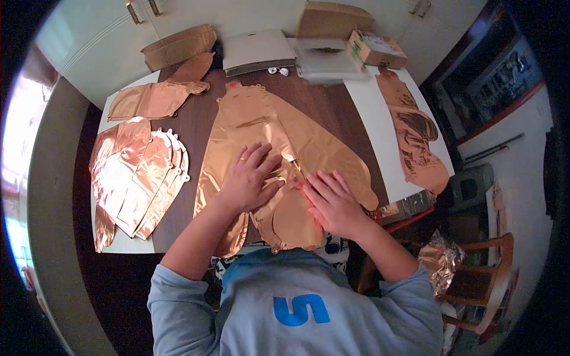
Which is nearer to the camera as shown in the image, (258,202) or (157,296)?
(157,296)

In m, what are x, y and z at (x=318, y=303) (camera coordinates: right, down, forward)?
(0.057, 0.197, 0.219)

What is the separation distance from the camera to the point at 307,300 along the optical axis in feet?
0.75

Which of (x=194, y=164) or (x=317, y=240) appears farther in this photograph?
(x=194, y=164)

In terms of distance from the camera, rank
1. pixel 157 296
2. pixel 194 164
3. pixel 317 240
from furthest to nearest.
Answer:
pixel 194 164 > pixel 317 240 > pixel 157 296

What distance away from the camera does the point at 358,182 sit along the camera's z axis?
381 millimetres

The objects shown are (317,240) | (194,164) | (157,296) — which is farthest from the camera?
(194,164)

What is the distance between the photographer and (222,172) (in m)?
0.37

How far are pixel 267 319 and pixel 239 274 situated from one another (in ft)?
0.77

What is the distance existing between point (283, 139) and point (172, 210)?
29.6cm

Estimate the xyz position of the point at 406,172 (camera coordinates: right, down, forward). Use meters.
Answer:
(0.331, 0.001, 0.397)

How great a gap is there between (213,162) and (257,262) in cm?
29.5

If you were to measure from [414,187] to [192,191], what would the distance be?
552 millimetres

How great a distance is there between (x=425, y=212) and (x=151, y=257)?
3.462 ft

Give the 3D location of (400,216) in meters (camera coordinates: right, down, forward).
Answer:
(0.551, 0.204, 0.691)

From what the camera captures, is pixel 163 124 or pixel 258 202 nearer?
pixel 258 202

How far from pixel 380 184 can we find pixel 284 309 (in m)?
0.34

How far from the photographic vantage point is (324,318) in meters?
0.19

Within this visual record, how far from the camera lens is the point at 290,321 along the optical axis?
19.0cm

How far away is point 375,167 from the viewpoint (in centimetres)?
39.6

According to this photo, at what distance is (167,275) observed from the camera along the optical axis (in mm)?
221

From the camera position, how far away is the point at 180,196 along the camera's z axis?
0.36 m

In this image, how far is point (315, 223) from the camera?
1.138ft
